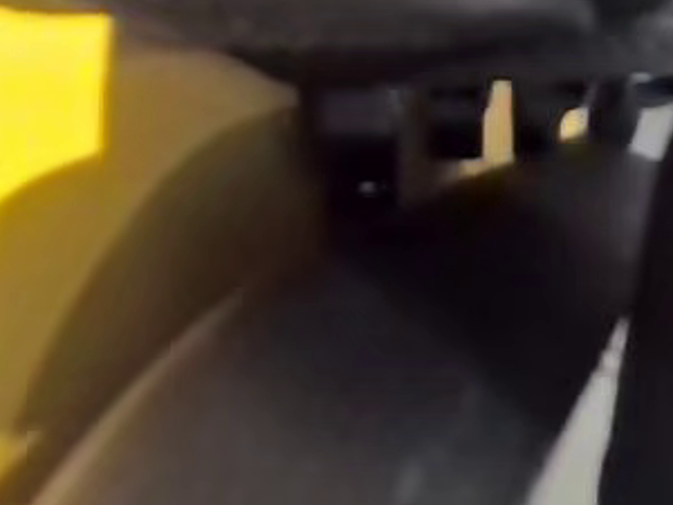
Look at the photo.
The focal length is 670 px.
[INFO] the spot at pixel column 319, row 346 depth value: 65 mm
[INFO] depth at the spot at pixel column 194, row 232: 75 mm
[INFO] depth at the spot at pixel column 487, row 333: 64 mm
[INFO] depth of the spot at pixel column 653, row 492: 58 mm
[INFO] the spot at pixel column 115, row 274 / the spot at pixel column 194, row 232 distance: 9 mm
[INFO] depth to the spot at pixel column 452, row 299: 67 mm
